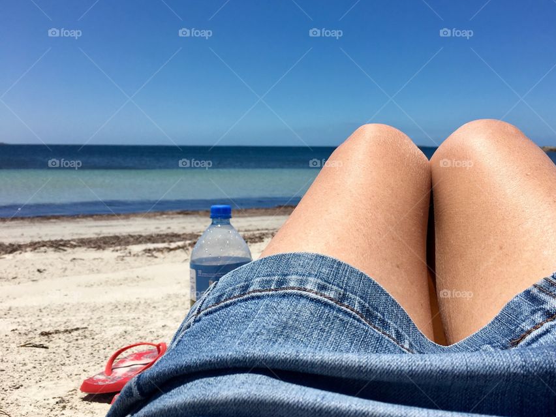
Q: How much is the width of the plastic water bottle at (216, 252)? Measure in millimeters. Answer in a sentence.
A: Measured across, the plastic water bottle at (216, 252) comes to 85 mm.
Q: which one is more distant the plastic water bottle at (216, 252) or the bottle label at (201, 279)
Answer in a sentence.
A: When the plastic water bottle at (216, 252) and the bottle label at (201, 279) are compared by camera distance, the farther is the plastic water bottle.
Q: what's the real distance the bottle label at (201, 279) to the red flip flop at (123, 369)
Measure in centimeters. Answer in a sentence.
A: In the real scene, the bottle label at (201, 279) and the red flip flop at (123, 369) are separated by 16.1 cm, point to point.
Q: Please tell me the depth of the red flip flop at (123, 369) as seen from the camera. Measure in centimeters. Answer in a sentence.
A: The camera is separated from the red flip flop at (123, 369) by 82.0 cm.
